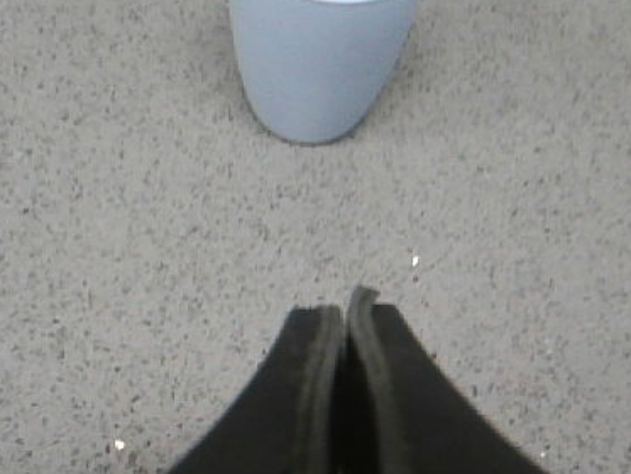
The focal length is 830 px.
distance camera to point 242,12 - 30.5 centimetres
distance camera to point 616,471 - 31.3 centimetres
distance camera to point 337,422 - 11.3 centimetres
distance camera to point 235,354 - 32.2 centimetres
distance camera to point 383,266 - 34.6 centimetres
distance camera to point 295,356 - 10.4 centimetres
